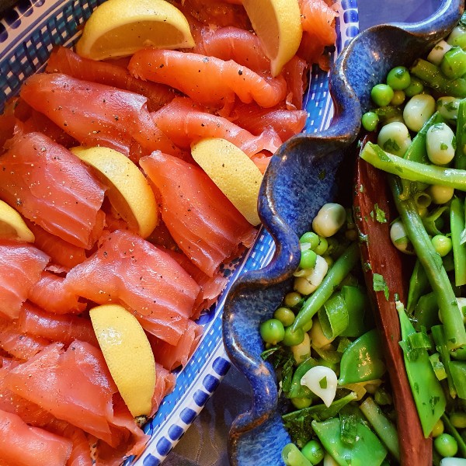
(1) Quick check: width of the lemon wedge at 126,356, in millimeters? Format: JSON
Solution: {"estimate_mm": 27}
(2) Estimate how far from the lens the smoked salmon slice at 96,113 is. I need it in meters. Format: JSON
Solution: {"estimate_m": 0.507}
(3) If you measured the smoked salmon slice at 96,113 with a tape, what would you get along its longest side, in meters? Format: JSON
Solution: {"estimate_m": 0.100}
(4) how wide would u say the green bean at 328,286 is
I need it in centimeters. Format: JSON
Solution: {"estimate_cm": 0.8}
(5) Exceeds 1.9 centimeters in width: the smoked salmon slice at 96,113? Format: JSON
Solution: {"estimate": true}
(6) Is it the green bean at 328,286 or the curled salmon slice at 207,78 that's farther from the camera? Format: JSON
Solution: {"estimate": "curled salmon slice"}
